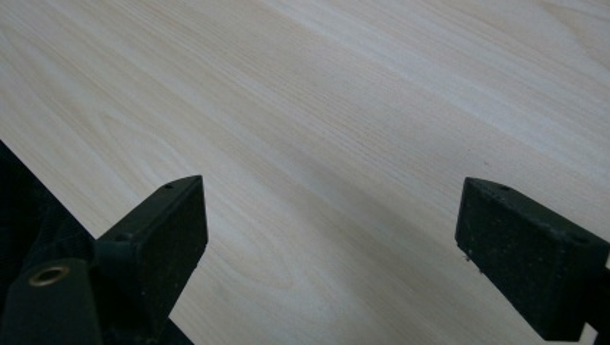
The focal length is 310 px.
What's the z-distance of pixel (150,296) from the camera, in cm? Roughly is fine.
7cm from the camera.

What's the z-distance of pixel (455,22) from the camera, in cm? Roughly is fine.
17cm from the camera.

What's the z-distance of pixel (432,25) from the camera, in cm? Roughly is fine.
18cm from the camera.

What's the z-distance of pixel (282,293) from the camera, in cm? Roughly is fine.
17cm from the camera.

What's the z-distance of pixel (282,262) from the camera, in cm? Roughly is fine.
17cm from the camera.

What's the z-distance of pixel (189,289) from the camera, in cm? Roughly is fine.
18cm from the camera.

distance camera pixel (338,258)
Measure in cm. Roughly is fine.
The depth is 17cm.

Distance from pixel (338,258) to pixel (282,293), in cm? Roughly is fine.
roughly 4cm

